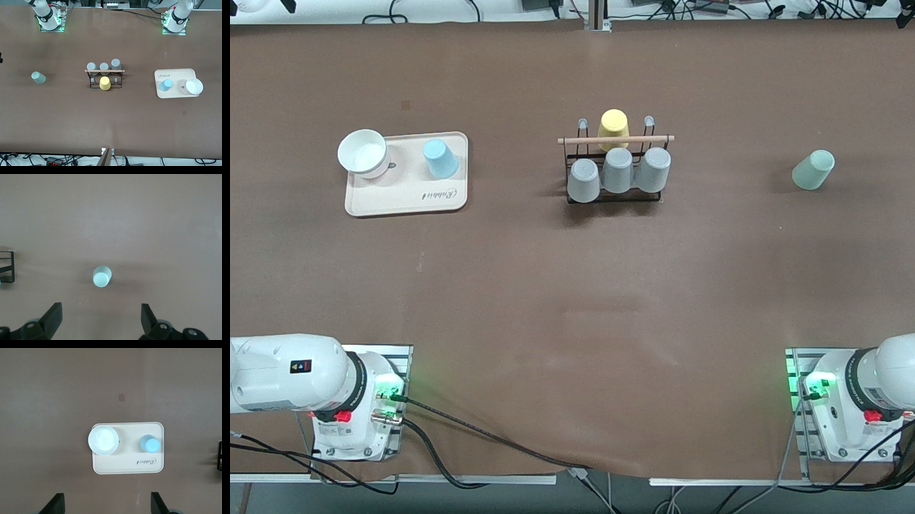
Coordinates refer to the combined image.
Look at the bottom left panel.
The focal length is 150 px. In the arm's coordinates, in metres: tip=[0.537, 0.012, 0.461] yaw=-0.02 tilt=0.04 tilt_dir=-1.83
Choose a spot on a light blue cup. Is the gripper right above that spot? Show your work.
Light blue cup: pixel (149, 443)
Spot straight below the gripper: (115, 442)
Error right in the picture ≈ 0.125 m
Error up in the picture ≈ 0.002 m
Picture right, in the arm's axes = (cos(yaw), sin(yaw)) = (cos(-0.02), sin(-0.02)) = (1.000, -0.020)
Picture up, in the arm's axes = (-sin(yaw), cos(yaw)) = (0.020, 1.000)
Move = error right × picture right + error up × picture up = 0.125 × (1.000, -0.020) + 0.002 × (0.020, 1.000) = (0.125, -0.001) m
Goal = tip + move = (0.537, 0.012) + (0.125, -0.001) = (0.662, 0.011) m
Distance to move = √(0.125² + (-0.001)²) = 0.125 m
Lined up (within 0.02 m)? 0.125 ≥ 0.02, so no
